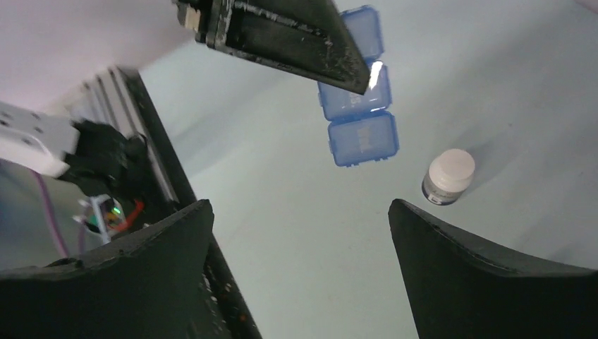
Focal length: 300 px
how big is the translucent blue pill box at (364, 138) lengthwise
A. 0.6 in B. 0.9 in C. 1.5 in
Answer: C. 1.5 in
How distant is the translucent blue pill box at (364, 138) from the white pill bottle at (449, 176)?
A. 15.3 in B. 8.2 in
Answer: B. 8.2 in
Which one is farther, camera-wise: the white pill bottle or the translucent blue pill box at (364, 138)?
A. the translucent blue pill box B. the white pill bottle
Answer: B. the white pill bottle
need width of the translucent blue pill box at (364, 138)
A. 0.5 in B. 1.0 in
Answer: B. 1.0 in
